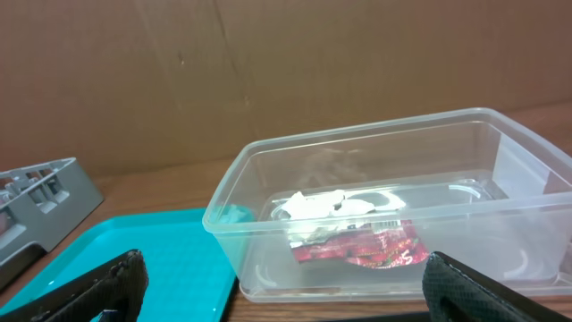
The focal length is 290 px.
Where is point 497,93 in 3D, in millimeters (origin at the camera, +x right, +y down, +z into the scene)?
(406, -126, 545)

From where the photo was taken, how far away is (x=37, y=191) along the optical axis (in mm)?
488

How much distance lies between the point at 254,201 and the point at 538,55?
1.827ft

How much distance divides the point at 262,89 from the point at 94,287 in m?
0.544

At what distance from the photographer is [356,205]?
15.58 inches

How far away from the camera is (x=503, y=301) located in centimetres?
6.2

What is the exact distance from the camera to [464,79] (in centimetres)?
53.8

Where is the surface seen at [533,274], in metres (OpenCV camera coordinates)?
(0.219, 0.100, 0.252)

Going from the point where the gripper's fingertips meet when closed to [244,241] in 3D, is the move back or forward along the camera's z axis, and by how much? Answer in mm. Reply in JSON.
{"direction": "forward", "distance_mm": 169}

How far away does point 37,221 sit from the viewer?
1.549 ft

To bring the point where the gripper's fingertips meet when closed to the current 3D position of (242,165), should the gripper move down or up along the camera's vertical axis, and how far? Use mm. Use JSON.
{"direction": "up", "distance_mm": 27}

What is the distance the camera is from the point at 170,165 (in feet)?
2.293

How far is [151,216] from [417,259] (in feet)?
1.332

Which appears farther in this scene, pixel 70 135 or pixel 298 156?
pixel 70 135

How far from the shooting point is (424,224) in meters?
0.227

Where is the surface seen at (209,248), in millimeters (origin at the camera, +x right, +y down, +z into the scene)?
(-101, 120, 394)

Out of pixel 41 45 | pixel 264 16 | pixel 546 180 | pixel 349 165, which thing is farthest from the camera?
pixel 41 45

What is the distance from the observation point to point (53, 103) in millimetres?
652

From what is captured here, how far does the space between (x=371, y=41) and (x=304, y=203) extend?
1.062ft

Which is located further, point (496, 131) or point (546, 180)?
point (496, 131)

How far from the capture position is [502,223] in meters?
0.218

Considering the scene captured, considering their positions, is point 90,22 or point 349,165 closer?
point 349,165

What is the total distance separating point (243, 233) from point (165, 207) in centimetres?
33.0

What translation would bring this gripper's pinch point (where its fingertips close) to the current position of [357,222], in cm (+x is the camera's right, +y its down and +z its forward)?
(6.0, 1.5, 13.8)

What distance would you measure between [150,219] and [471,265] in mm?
448

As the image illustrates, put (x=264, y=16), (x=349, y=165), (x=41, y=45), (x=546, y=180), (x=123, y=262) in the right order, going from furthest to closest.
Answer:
1. (x=41, y=45)
2. (x=264, y=16)
3. (x=349, y=165)
4. (x=546, y=180)
5. (x=123, y=262)

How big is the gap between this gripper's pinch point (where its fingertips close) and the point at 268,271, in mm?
204
